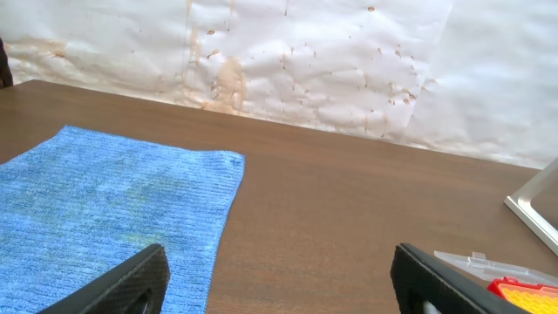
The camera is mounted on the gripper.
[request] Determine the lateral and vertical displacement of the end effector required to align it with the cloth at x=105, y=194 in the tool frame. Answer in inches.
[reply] left by 8.7 inches and down by 4.8 inches
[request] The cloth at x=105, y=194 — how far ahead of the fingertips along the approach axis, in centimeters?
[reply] about 20.5 centimeters
